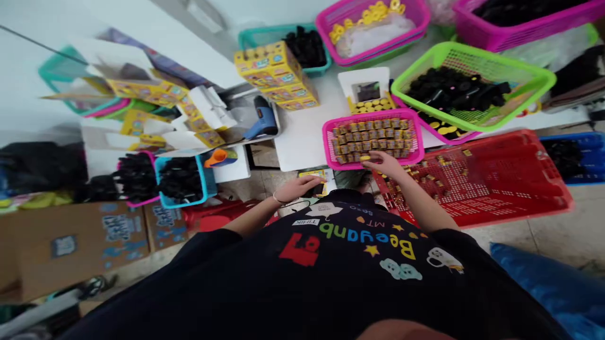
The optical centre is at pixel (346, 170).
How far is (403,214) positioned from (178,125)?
1.257 meters

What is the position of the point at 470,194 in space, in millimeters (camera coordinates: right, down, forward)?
(702, 182, 850)

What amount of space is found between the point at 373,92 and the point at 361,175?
2.584ft

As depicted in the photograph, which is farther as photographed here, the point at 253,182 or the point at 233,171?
the point at 253,182

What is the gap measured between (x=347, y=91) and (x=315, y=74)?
0.247 meters

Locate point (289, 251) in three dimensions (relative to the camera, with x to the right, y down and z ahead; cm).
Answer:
(-6.9, 12.8, 18.0)

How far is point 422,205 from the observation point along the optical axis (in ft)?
1.151

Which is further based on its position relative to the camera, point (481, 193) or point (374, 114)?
point (481, 193)

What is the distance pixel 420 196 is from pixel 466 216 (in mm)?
479

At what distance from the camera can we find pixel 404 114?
0.526m

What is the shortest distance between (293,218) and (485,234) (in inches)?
71.16

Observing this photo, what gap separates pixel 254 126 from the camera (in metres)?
0.703

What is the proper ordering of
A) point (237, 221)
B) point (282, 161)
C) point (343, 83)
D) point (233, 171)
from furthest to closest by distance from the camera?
point (233, 171) → point (282, 161) → point (343, 83) → point (237, 221)

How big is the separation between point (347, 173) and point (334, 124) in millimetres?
596

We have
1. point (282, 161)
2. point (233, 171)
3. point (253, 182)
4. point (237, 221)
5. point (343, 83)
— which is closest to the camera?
point (237, 221)

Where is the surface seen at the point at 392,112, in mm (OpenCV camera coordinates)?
(166, -276, 541)

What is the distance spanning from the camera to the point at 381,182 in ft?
2.031

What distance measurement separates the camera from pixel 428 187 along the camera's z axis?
856 millimetres

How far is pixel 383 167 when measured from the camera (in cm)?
43.1

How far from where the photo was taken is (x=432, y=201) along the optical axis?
0.356 metres

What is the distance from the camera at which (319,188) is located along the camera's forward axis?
0.393 metres

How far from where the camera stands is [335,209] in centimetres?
28.2

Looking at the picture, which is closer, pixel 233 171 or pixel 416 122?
pixel 416 122
